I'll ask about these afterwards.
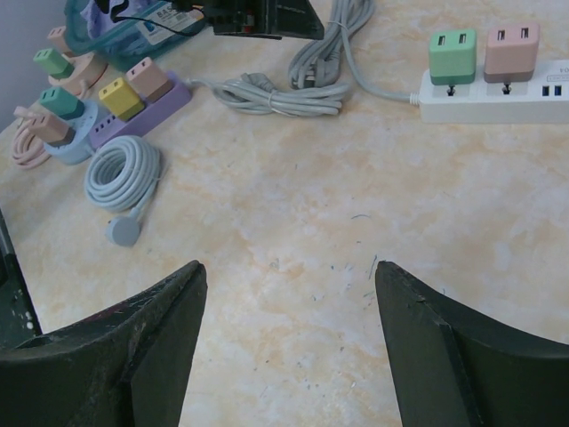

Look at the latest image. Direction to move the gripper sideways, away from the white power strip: left.
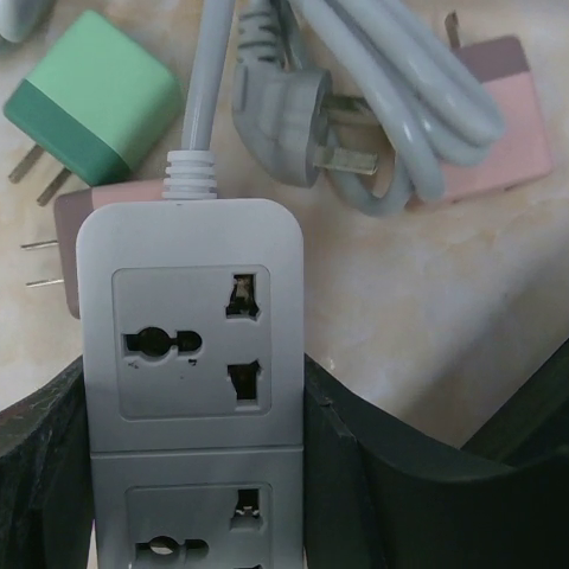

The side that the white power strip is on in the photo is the left.
